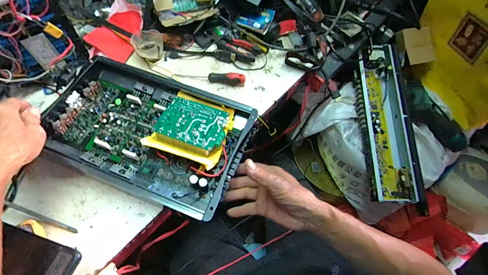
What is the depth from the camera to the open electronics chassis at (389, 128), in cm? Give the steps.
Opposite edges: (373, 45), (399, 202)
Actual span across the line of sight ≈ 41.0 cm
Span in pixels = √((399 - 373)² + (202 - 45)²) = 159 px
Focal length ≈ 260 px
Depth = focal length × actual span / span in pixels = 260 × 41.0 / 159 = 67.0 cm
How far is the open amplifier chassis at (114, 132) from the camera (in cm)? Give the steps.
Opposite edges: (50, 105), (234, 174)
Actual span across the line of sight ≈ 35.3 cm
Span in pixels = √((234 - 50)² + (174 - 105)²) = 197 px
Depth = focal length × actual span / span in pixels = 260 × 35.3 / 197 = 46.6 cm
